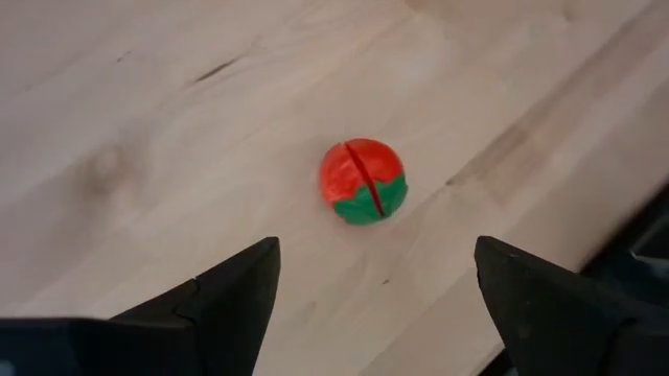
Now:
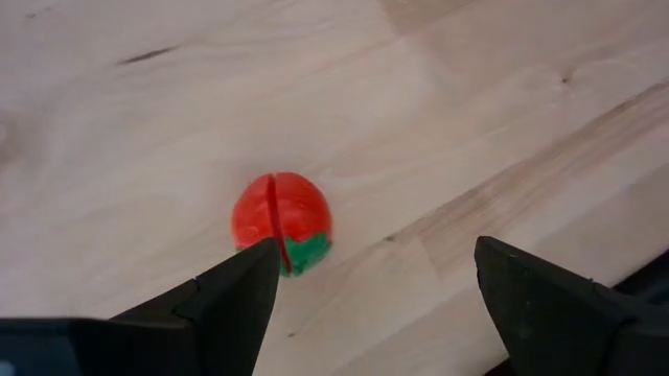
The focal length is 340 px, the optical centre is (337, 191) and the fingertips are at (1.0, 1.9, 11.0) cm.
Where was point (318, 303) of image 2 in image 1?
[402, 249]
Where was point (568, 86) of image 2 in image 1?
[569, 21]
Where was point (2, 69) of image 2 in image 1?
[106, 106]
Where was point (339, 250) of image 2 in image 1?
[412, 195]
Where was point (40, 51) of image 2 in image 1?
[131, 85]
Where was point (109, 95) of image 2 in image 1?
[192, 108]
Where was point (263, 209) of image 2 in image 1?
[349, 164]
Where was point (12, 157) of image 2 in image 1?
[125, 175]
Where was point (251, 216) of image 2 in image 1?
[338, 173]
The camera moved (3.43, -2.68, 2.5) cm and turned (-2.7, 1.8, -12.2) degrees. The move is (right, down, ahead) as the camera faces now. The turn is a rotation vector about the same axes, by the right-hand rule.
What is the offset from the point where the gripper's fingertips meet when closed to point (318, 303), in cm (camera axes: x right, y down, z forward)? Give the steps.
Match in image 1: (402, 249)
Lens distortion: small
With the camera's turn undone = (402, 249) rotated by (2.7, -1.8, 12.2) degrees = (379, 244)
Shift in x = 379 - 318 = 61 px
Pixels from centre = 379 - 337 = 42 px
Depth = (focal length * move right - pixels from centre * move ahead) / shift = (340 * 3.43 - 42 * 2.5) / 61 = (1166.2 - 105) / 61 = 1061.2 / 61 = 17.4 cm
Right of the camera = (x - centre x) * depth / focal length = (318 - 337) * 17.4 / 340 = -1.0 cm
Down from the camera = (y - centre y) * depth / focal length = (303 - 191) * 17.4 / 340 = 5.7 cm
Offset = (right, down, depth) - fingertips = (-1.0, 5.7, 17.4) - (1.0, 1.9, 11.0) = (-2.0, 3.8, 6.4) cm
Would closing now pinch that exact spot? no
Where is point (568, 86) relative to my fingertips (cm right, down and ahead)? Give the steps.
Match in image 1: (569, 21)
Lens distortion: small
With the camera's turn undone = (569, 21) rotated by (2.7, -1.8, 12.2) degrees = (590, 57)
Shift in y = 57 - 86 = -29 px
Pixels from centre = 57 - 191 = -134 px
Depth = (focal length * move down - pixels from centre * move ahead) / shift = (340 * (-2.68) - (-134) * 2.5) / (-29) = (-911.2 - (-335)) / (-29) = -576.2 / (-29) = 19.9 cm
Right of the camera: about 13.7 cm
Down from the camera: about -6.3 cm
Offset = (right, down, depth) - fingertips = (13.7, -6.3, 19.9) - (1.0, 1.9, 11.0) = (12.7, -8.2, 8.9) cm
Would closing now pinch that exact spot? no
